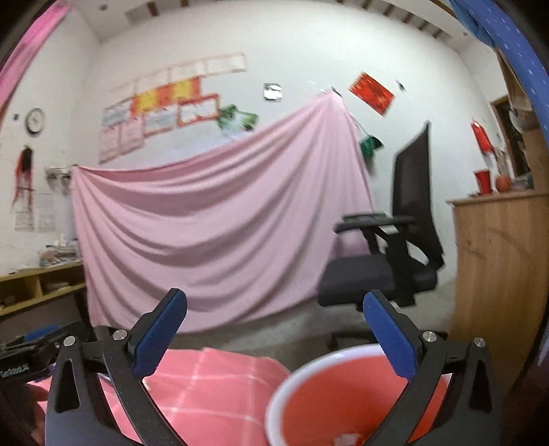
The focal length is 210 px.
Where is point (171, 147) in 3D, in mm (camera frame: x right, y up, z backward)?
(-611, 497, -1111)

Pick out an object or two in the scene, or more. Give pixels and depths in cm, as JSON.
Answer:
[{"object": "red bin", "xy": [309, 405], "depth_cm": 25.4}]

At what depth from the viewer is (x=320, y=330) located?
1168 millimetres

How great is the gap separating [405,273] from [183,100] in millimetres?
1502

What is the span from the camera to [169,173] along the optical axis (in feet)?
3.45

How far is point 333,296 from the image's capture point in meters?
0.63

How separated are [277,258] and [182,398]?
89.3cm

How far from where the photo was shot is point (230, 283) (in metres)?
1.06

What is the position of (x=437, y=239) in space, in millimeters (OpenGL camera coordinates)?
(492, -33, -488)

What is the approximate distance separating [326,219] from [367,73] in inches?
51.48

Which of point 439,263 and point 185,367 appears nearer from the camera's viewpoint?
point 185,367

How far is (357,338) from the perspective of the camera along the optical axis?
0.88 metres

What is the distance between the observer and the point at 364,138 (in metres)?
1.10

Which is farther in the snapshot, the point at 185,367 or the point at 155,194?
the point at 155,194

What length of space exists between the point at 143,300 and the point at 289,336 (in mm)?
884

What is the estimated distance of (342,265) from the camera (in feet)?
2.84

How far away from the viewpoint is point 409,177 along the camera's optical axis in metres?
0.71

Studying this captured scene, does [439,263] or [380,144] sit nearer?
[439,263]
